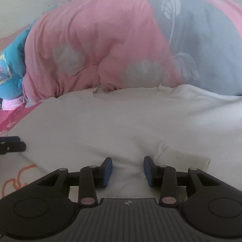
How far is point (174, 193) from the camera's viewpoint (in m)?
0.061

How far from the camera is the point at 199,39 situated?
16.6cm

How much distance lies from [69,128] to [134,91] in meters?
0.153

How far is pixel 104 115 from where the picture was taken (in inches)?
9.75

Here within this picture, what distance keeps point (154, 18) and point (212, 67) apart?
12.3 centimetres

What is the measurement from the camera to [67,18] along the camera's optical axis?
225 mm

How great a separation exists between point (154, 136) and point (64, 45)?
0.276 meters

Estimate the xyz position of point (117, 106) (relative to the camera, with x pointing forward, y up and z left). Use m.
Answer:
(0.263, 0.027, 0.006)

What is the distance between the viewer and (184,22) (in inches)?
6.36

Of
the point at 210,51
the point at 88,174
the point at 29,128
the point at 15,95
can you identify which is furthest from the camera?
the point at 15,95

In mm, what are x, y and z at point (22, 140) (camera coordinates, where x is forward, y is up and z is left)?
(225, -36, 194)

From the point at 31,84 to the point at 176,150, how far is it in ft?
1.539

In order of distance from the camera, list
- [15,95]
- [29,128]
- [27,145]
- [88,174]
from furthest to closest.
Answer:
[15,95] > [29,128] > [27,145] > [88,174]

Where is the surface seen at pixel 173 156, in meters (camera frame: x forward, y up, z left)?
(0.127, -0.034, -0.051)

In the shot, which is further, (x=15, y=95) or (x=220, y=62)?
(x=15, y=95)

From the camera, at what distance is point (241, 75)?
0.164 meters

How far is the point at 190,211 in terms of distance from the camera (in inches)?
1.75

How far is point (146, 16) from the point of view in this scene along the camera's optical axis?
0.592ft

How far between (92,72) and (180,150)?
28.4 cm

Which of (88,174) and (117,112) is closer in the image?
(88,174)

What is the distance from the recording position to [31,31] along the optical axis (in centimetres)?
26.3

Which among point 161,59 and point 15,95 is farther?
point 15,95

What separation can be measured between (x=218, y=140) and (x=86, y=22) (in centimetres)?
29.7
